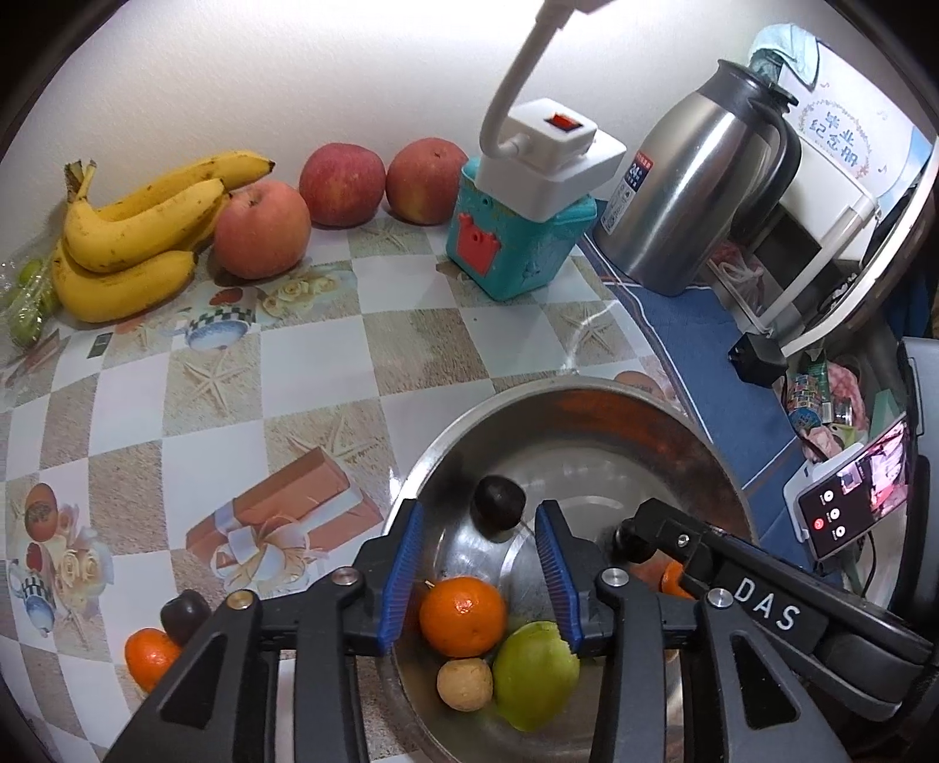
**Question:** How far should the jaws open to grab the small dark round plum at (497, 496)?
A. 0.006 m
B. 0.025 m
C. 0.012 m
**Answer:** B

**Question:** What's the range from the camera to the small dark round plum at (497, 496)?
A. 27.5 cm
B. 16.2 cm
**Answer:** B

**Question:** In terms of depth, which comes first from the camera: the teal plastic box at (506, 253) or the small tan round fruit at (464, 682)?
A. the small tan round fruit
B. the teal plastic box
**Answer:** A

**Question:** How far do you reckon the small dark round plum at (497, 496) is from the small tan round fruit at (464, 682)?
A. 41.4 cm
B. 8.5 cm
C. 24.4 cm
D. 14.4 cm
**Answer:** B

